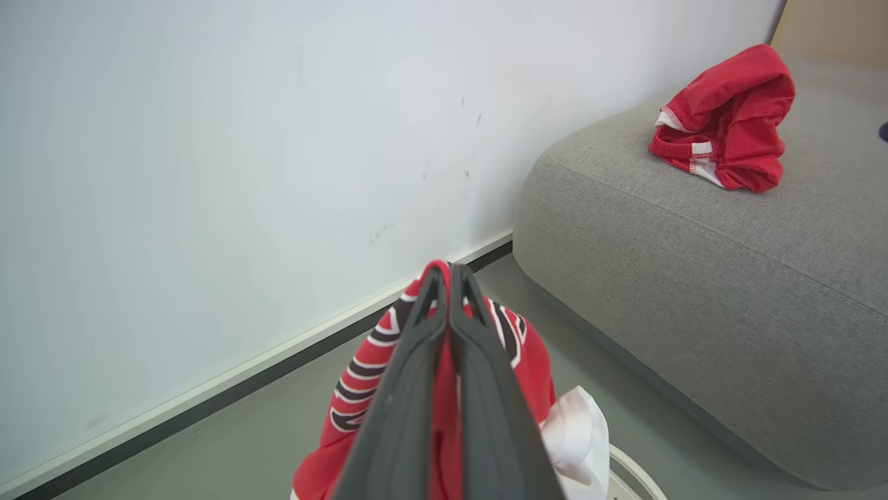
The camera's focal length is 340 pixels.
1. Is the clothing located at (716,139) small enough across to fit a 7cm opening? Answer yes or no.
No
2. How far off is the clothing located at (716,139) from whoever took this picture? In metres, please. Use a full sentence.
The camera sees the clothing located at (716,139) at a depth of 0.390m.
